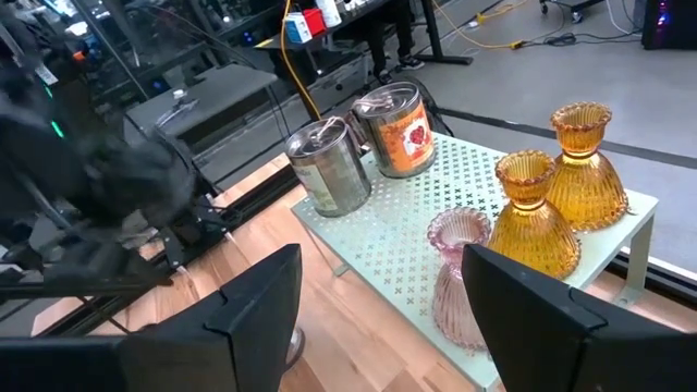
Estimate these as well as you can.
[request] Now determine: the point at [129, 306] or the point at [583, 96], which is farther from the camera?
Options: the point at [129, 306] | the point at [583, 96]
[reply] the point at [583, 96]
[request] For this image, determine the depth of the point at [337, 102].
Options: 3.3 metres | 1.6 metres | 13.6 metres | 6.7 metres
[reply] 3.3 metres
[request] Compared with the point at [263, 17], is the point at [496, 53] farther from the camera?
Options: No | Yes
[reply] No
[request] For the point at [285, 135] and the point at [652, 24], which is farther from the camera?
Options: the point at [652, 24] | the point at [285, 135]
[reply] the point at [285, 135]
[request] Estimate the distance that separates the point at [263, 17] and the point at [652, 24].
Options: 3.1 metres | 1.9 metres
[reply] 3.1 metres
